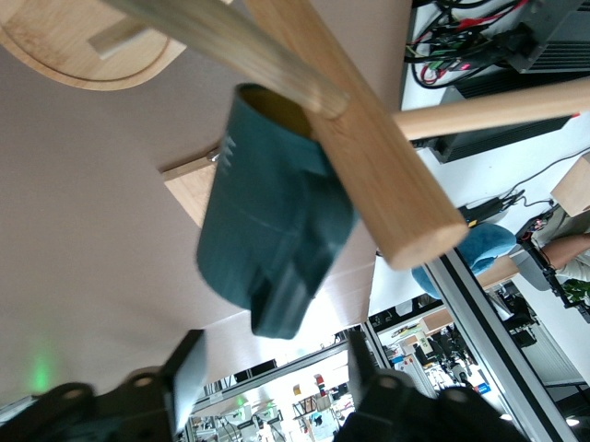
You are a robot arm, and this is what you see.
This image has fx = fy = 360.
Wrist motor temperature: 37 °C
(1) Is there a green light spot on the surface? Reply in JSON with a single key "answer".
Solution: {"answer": "yes"}
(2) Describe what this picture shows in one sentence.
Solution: A dark green mug hangs on a wooden peg stand above a pale surface, with black gripper fingers at the bottom edge and a cluttered workspace in the background.
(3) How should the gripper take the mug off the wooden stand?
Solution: Grip it firmly, then slide it gently off the peg.
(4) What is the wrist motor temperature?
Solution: 37 °C
(5) fingertips—the cup at pixel (x=273, y=231) distance? Don't use digits.
Solution: Seven centimetres
